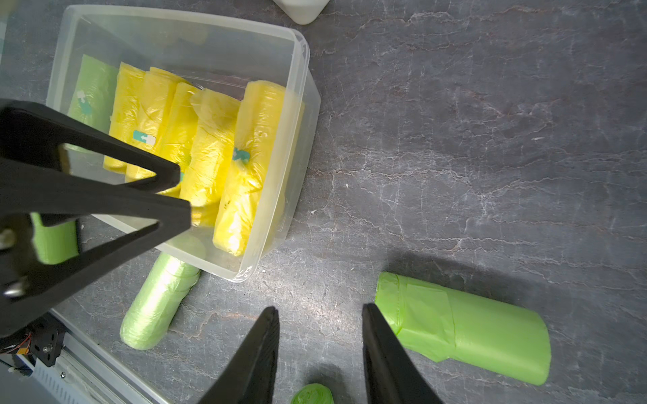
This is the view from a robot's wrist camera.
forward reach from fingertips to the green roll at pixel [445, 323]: 5.8 centimeters
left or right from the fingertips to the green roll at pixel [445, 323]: right
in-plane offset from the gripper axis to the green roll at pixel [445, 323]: 10.2 centimeters to the right, then 8.0 centimeters down
